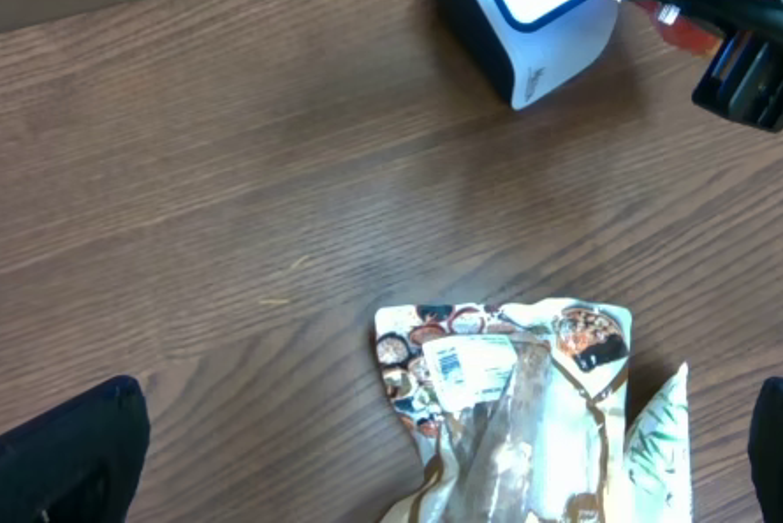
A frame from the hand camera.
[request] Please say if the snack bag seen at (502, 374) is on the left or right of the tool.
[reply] right
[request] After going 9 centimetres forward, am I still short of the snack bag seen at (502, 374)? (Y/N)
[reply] Y
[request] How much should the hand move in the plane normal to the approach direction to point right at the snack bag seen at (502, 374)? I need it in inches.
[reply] 1.3 inches to the right, 5.8 inches down
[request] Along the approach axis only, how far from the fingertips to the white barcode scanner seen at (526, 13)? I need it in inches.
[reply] 11.7 inches
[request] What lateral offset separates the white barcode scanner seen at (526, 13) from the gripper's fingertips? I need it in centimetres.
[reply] 5.3 centimetres to the right
